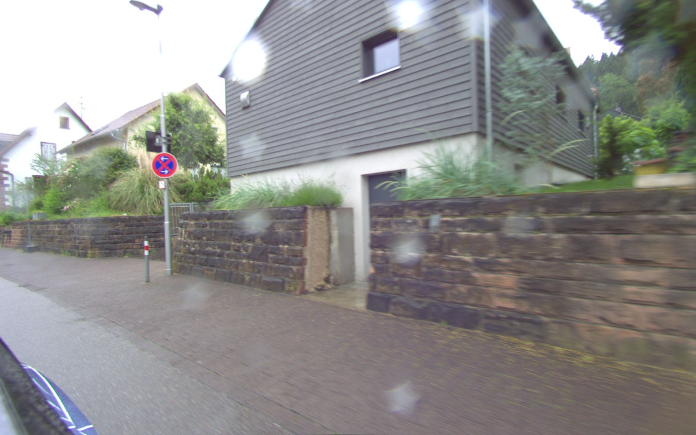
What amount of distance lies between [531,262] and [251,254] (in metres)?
4.78

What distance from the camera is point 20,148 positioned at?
30023mm

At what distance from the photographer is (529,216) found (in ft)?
12.3

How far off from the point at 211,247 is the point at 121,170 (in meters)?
11.0

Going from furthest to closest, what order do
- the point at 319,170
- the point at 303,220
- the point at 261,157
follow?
the point at 261,157 → the point at 319,170 → the point at 303,220

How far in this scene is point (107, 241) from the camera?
13199 millimetres

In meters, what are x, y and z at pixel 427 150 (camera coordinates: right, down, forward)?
(1.38, -1.04, 5.89)

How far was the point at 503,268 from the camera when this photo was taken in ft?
12.3

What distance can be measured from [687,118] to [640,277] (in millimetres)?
17463

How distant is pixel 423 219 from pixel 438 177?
3.18 ft

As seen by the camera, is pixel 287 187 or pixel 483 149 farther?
pixel 287 187

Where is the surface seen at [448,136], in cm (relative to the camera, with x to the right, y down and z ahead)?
(165, -122, 565)

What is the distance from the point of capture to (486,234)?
391 cm

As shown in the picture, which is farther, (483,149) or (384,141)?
(384,141)

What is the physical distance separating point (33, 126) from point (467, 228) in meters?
47.3

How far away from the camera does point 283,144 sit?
325 inches

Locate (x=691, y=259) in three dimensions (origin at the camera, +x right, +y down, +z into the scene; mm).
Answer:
(2773, 335, 2875)

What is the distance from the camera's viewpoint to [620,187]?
188 inches

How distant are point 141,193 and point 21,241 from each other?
32.0 ft

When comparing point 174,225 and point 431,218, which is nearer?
point 431,218

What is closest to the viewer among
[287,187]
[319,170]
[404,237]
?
[404,237]

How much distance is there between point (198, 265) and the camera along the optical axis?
807 centimetres

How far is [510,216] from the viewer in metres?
3.78
